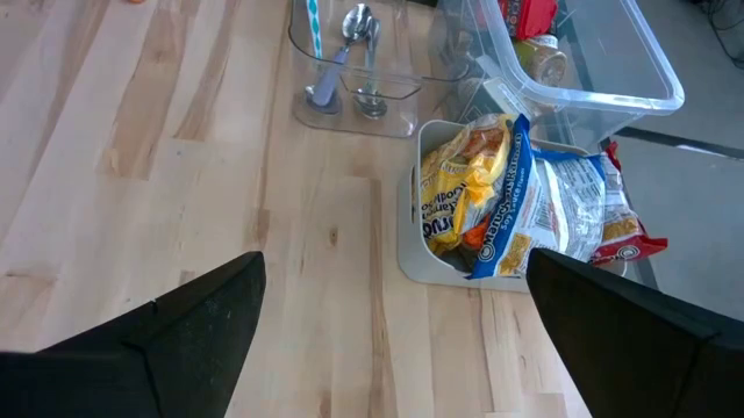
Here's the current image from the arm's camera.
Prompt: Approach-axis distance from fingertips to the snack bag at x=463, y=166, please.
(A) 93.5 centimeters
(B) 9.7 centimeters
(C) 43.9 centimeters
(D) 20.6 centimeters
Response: D

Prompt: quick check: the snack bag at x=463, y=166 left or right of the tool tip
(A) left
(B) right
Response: B

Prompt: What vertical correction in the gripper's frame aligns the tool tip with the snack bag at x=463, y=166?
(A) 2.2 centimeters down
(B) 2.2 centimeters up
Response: A

